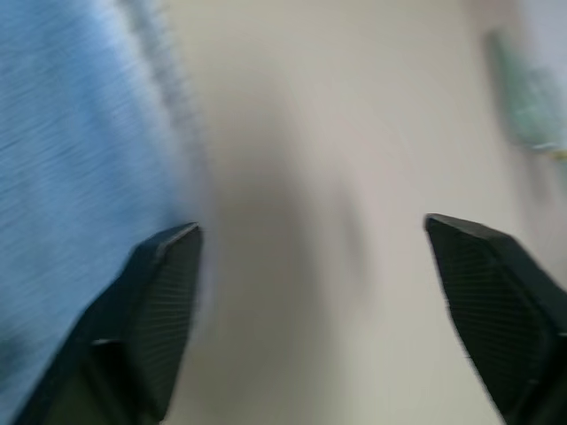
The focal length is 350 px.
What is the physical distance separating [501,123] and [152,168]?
34.4 cm

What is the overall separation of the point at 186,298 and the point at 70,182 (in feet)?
0.147

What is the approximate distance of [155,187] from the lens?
10.4cm

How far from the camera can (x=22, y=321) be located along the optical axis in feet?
0.265

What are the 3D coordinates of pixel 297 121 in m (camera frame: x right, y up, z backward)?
(0.008, 0.042, -0.161)

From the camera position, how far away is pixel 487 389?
7.2cm

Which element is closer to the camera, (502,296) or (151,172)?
(502,296)

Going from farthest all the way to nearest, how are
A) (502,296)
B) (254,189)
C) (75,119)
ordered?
(254,189)
(75,119)
(502,296)

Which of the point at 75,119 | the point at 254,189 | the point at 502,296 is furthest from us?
the point at 254,189

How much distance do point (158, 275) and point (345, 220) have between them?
0.118 m

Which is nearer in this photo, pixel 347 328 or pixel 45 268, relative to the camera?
pixel 45 268

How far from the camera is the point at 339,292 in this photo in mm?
162

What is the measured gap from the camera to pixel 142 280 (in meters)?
0.065

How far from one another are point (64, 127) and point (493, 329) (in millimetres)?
112

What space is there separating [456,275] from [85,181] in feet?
0.322

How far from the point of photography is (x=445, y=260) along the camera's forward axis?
3.54 inches

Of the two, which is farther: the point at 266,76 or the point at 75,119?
the point at 266,76

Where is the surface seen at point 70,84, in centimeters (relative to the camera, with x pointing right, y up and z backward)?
(-5.6, 3.4, -9.3)

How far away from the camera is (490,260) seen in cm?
6.9

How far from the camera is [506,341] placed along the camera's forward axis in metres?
0.066

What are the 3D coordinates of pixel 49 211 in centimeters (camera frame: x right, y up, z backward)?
(-5.8, 0.0, -8.7)

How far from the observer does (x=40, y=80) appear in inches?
3.52
